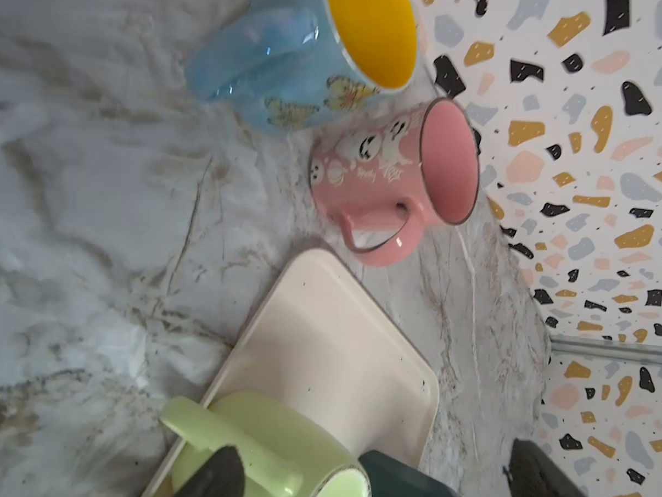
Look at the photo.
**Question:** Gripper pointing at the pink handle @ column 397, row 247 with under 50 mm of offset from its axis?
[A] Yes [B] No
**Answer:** [A]

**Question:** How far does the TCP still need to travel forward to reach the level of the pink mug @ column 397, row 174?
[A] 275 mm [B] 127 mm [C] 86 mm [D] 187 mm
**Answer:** [D]

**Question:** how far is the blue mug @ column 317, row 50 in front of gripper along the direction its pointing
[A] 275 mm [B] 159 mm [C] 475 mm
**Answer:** [B]

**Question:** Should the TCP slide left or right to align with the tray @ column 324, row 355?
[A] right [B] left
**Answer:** [B]

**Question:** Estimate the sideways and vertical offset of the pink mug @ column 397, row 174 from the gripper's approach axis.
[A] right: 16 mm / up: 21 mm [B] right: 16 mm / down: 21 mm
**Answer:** [A]

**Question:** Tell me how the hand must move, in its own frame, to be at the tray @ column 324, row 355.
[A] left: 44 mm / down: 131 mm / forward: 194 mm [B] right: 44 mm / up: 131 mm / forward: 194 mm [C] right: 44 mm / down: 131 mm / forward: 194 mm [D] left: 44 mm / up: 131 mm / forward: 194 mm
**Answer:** [A]

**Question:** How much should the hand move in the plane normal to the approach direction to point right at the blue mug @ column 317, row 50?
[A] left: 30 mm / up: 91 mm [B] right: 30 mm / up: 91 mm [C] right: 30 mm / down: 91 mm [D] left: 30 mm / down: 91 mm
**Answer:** [A]

